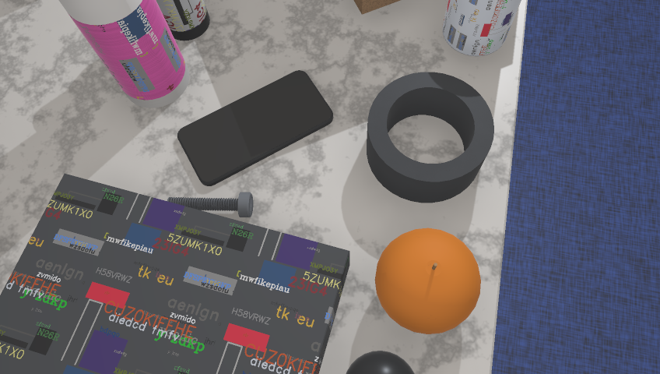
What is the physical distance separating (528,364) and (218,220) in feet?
2.778

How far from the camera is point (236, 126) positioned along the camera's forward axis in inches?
20.36

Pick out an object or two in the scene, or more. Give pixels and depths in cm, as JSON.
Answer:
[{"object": "bolt", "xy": [219, 203], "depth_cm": 47.8}, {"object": "phone", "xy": [254, 127], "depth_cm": 51.6}]

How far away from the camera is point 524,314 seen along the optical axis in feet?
3.594

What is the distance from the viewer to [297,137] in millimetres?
511

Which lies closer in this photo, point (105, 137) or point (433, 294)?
point (433, 294)

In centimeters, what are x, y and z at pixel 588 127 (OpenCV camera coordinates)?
(60.9, -14.0, 125.7)

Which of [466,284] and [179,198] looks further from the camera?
[179,198]

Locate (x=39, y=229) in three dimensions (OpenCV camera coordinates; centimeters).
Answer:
(-24.3, 3.5, 44.6)

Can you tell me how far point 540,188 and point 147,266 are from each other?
0.992 meters

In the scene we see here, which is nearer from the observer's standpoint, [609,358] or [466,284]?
[466,284]

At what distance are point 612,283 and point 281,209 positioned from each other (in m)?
0.906

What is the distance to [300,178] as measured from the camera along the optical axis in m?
0.502

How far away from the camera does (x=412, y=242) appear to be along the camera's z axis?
1.319ft

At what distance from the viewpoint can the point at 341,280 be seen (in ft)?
1.383

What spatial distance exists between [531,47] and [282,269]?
1.157 m

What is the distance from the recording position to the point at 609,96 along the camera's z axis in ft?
4.226

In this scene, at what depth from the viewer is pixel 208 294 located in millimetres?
419
